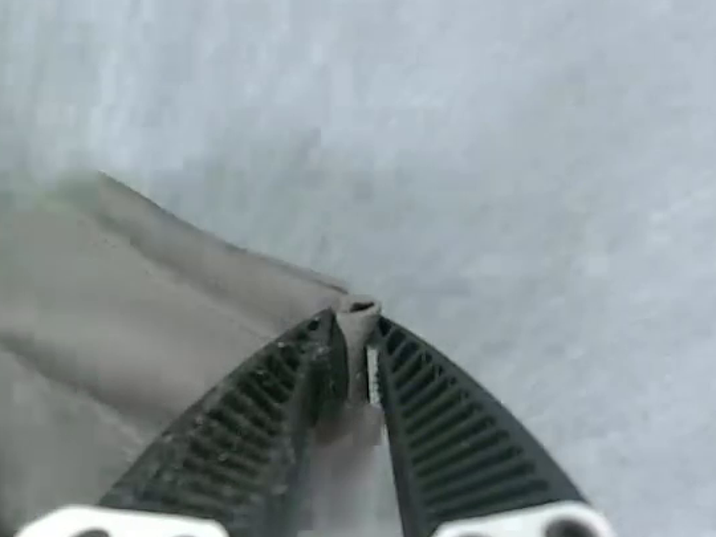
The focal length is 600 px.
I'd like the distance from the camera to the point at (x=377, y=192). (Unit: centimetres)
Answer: Roughly 29.0 centimetres.
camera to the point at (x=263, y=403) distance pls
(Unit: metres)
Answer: Roughly 0.108 metres.
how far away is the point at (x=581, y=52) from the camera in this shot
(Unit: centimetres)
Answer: Roughly 33.0 centimetres.
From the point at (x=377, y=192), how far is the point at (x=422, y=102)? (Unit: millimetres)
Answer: Roughly 53 millimetres.
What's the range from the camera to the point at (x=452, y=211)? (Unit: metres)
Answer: Roughly 0.302 metres.
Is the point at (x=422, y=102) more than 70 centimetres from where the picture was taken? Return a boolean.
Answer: False
